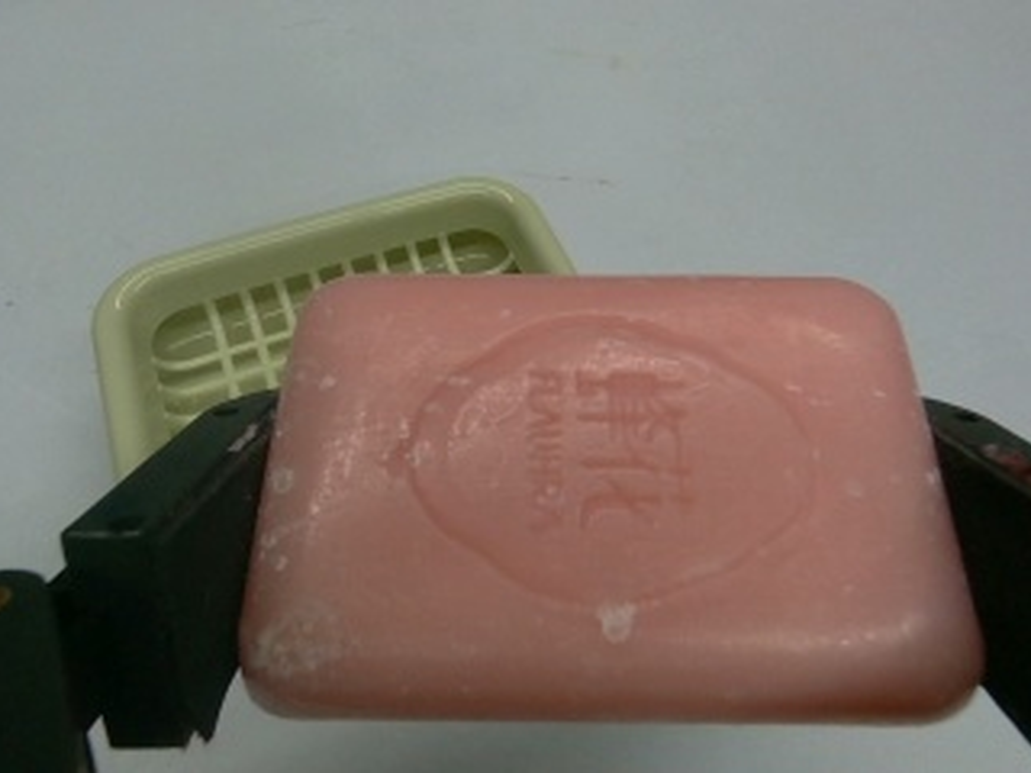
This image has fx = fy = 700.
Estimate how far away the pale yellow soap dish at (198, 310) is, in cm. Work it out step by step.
Physical size: about 12.0 cm
Edge pixels: (102, 382), (522, 193)
Size in pixels = sqrt((522 - 102)^2 + (382 - 193)^2) = 461 px
Distance = focal length * physical size / size in pixels = 700 * 12.0 / 461 = 18.2 cm
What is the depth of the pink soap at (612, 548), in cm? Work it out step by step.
Physical size: about 4.3 cm
Edge pixels: (612, 278), (612, 716)
Size in pixels = 716 - 278 = 438 px
Distance = focal length * physical size / size in pixels = 700 * 4.3 / 438 = 6.9 cm
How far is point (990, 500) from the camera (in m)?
0.067
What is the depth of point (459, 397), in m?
0.070
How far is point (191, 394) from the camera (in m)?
0.181
